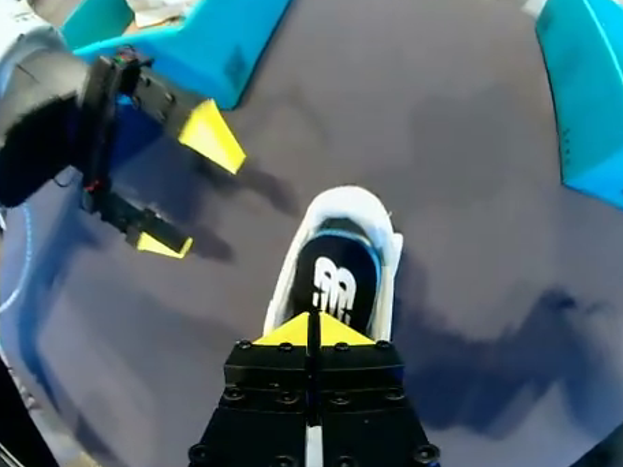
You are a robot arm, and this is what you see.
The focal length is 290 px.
### From this vantage point, how far off is pixel (x=467, y=232)?
25.5 centimeters

### Pixel (x=530, y=105) is how far from pixel (x=286, y=414)?
39.9 centimeters

### what is distance of pixel (x=530, y=105) to the camera
25.8 centimeters

### At what distance from the camera does pixel (x=193, y=331) appear?
28.3 centimeters

### Pixel (x=265, y=66) to pixel (x=425, y=247), how far?
28.7 centimeters

### Check the photo: how much farther is pixel (x=297, y=189) than pixel (x=286, y=414)?
22.2 centimeters

